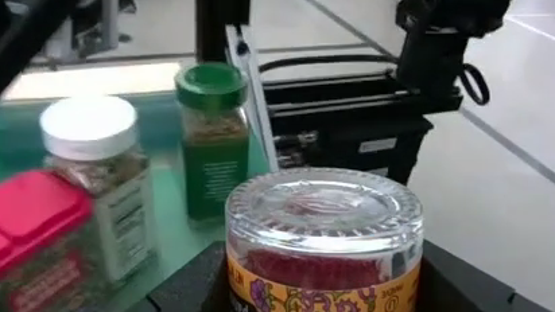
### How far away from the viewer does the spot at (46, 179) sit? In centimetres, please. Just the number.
21.6

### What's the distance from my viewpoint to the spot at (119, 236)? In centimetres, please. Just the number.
23.7

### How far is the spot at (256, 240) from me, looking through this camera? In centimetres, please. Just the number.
8.2

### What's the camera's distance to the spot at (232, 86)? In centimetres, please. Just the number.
26.0

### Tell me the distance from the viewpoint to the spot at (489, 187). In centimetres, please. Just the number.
171.9

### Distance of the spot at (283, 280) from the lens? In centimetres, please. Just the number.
8.0

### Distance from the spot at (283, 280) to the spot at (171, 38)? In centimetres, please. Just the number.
254.3

